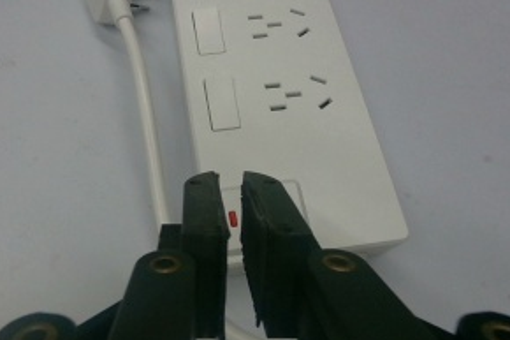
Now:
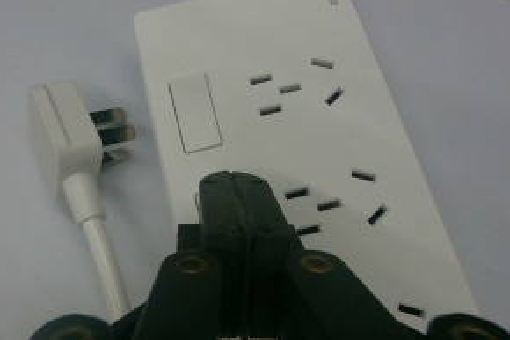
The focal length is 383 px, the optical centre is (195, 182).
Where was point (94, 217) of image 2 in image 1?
[127, 17]
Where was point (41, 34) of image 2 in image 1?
out of view
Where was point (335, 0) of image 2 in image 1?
out of view
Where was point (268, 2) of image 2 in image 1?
out of view
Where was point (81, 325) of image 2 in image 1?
on the gripper
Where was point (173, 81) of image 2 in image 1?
out of view
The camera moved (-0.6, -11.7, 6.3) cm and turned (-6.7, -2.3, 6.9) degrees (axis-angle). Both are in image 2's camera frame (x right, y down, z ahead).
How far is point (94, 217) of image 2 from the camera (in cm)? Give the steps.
Same point in image 1: (127, 17)
Lens distortion: small
Without the rotation = (127, 17) rotated by (6.7, 2.3, -6.9) degrees = (116, -28)
Disparity in y = -28 - 217 = -245 px
Pixels from centre = -28 - 182 = -210 px
Depth = (focal length × move down - pixels from centre × move ahead) / disparity = (383 × (-11.7) - (-210) × 6.3) / (-245) = (-4481.1 - (-1323)) / (-245) = -3158.1 / (-245) = 12.9 cm
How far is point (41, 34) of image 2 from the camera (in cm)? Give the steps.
Same point in image 1: out of view, so can't triangulate
Depth ≈ 18.1 cm
